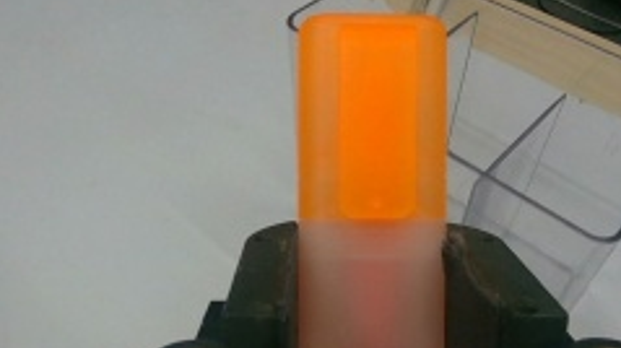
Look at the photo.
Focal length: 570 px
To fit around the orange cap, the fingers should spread 2.2 centimetres.
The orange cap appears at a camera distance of 8.3 centimetres.
